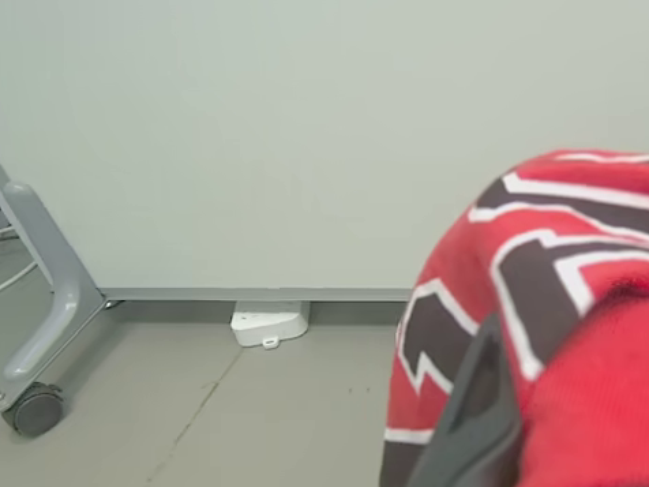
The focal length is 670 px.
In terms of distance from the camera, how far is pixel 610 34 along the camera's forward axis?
0.543m

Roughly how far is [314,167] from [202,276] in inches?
9.83

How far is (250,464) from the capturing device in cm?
76.3

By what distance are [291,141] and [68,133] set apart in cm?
25.6

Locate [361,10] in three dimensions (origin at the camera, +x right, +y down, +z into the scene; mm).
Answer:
(34, -207, 624)

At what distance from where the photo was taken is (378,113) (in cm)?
68.0

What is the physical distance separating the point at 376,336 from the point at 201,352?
0.770 ft

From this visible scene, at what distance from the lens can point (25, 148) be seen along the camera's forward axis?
882 mm

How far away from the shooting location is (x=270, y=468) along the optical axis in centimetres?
75.0

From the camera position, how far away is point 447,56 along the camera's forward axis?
2.018 feet

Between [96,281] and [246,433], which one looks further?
[96,281]

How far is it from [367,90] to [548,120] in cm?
17.6

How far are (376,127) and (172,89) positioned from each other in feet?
0.688

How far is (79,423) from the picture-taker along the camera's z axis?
0.904 metres

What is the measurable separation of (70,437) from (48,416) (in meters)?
0.040

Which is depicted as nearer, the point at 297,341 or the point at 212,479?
the point at 212,479

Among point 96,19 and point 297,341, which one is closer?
point 96,19

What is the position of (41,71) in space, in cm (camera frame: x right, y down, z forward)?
(-27.6, -17.3, 80.1)

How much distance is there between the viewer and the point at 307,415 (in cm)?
79.8

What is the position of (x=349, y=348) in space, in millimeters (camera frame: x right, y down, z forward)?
(30, 133, 871)

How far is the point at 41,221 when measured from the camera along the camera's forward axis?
94.4 centimetres
